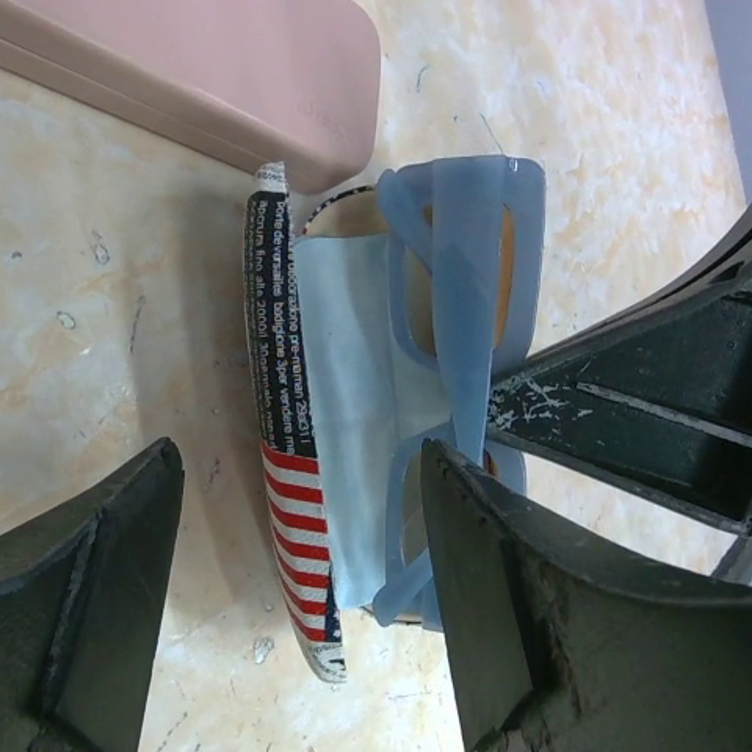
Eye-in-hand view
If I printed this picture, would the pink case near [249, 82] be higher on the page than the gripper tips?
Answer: Yes.
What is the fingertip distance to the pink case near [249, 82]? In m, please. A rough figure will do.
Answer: Approximately 0.12 m.
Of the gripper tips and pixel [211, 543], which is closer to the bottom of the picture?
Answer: Pixel [211, 543].
